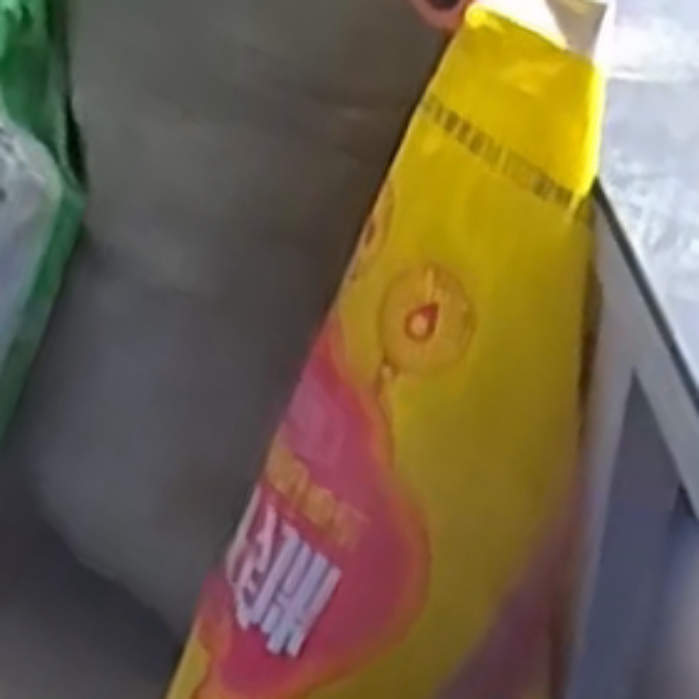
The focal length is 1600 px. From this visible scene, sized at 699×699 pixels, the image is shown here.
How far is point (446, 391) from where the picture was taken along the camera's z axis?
2.815 feet

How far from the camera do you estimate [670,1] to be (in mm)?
953

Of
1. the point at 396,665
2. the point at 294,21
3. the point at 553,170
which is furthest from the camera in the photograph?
the point at 294,21

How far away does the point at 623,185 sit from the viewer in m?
0.80

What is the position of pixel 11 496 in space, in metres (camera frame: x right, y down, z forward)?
(-0.250, 0.109, 1.184)

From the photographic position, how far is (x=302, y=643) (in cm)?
91.1

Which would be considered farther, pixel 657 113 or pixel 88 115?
pixel 88 115

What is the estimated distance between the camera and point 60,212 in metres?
1.10

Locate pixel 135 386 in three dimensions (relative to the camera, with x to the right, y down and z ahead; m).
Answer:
(-0.150, 0.027, 1.131)

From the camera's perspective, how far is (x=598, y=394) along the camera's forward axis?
839 mm

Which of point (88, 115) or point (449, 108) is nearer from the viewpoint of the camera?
point (449, 108)

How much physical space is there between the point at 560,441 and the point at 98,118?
419mm

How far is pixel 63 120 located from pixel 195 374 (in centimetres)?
19.3

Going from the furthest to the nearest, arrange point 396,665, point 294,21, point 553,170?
point 294,21 → point 396,665 → point 553,170

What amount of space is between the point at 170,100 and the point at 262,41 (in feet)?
0.26

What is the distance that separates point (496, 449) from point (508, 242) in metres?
0.11

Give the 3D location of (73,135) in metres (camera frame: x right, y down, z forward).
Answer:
(-0.187, -0.143, 1.114)

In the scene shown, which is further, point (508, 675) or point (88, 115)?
point (88, 115)

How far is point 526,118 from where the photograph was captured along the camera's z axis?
0.82 metres

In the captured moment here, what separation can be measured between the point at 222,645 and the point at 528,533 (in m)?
0.20

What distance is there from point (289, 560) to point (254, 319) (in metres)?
0.21

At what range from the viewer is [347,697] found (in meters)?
0.91

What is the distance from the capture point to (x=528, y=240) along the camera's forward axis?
823mm
